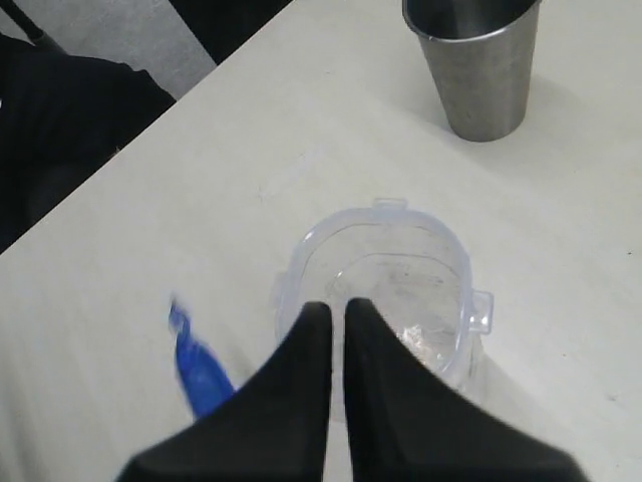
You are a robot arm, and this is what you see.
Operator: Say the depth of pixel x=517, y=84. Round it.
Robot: About 36 cm
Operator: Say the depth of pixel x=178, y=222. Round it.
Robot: About 49 cm
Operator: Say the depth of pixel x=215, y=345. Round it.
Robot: About 41 cm
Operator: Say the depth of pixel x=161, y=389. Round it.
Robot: About 41 cm
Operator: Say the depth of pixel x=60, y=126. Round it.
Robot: About 102 cm
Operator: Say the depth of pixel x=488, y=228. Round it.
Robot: About 38 cm
